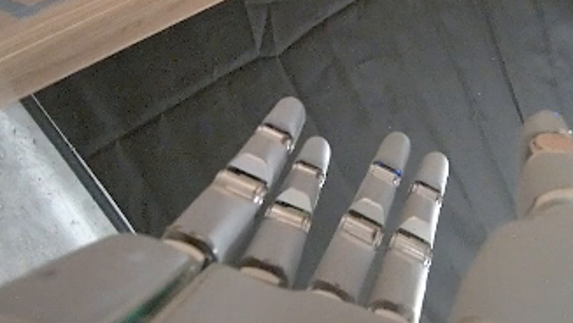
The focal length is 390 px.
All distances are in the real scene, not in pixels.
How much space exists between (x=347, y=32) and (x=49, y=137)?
20.58 inches

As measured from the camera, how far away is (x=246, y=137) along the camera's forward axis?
0.745m

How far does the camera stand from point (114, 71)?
0.734 metres

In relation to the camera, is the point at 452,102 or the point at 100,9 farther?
the point at 452,102

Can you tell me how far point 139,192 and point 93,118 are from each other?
130 millimetres

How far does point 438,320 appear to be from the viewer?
0.790 metres

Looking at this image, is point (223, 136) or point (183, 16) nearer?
point (183, 16)

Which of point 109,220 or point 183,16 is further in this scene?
point 109,220

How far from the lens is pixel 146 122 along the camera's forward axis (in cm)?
74.4

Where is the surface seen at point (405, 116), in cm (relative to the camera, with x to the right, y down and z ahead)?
(23.3, -8.0, 73.3)

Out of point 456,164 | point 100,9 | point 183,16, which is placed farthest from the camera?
point 456,164

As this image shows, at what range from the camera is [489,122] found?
731 millimetres

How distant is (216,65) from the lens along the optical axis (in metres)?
0.729

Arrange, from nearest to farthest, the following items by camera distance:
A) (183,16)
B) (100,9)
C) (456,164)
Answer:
(100,9) < (183,16) < (456,164)

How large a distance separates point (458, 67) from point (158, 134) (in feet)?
1.835

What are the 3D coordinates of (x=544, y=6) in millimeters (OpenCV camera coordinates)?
(505, -284, 700)

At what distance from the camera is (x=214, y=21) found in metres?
0.720

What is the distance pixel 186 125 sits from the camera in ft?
2.440

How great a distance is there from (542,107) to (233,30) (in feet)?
2.021

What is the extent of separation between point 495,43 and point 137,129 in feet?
2.201

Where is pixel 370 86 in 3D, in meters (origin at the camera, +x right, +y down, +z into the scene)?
(0.162, -0.128, 0.728)

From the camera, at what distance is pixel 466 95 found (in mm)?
725

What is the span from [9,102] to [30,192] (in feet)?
0.411
